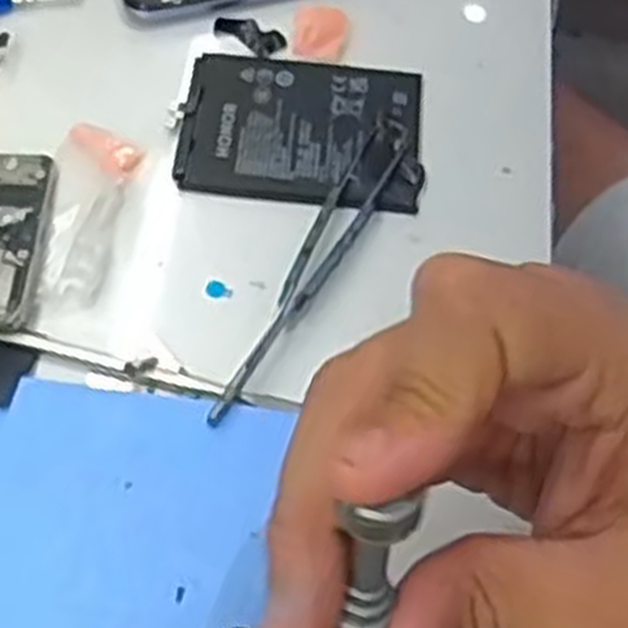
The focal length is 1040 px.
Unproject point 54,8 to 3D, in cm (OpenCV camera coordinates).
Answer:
(-11.0, -12.8, 42.6)

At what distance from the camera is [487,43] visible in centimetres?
43.1

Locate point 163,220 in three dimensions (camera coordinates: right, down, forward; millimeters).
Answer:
(-55, -35, 387)

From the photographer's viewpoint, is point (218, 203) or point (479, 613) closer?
point (479, 613)

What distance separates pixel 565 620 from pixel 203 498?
0.13 meters

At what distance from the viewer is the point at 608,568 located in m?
0.24

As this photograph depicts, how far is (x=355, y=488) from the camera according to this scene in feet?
0.67

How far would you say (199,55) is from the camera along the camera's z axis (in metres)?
0.42

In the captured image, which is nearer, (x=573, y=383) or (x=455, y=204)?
(x=573, y=383)

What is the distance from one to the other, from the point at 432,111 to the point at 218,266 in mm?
109

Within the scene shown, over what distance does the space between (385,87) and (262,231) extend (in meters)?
0.08

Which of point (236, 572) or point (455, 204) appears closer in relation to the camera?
point (236, 572)

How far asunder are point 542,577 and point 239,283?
17.2 centimetres

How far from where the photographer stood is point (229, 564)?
325 millimetres

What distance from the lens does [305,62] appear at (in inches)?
16.50

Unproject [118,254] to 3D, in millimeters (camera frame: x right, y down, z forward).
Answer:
(-70, -22, 379)

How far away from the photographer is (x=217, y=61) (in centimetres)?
41.7

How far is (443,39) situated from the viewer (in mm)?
429

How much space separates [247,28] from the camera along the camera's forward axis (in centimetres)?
43.0

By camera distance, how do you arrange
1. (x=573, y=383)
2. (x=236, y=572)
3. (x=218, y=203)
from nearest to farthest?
(x=573, y=383), (x=236, y=572), (x=218, y=203)

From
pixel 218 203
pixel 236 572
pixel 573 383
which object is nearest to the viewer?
pixel 573 383

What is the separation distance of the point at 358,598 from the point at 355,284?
0.16m

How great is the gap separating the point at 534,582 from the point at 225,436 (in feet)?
0.42
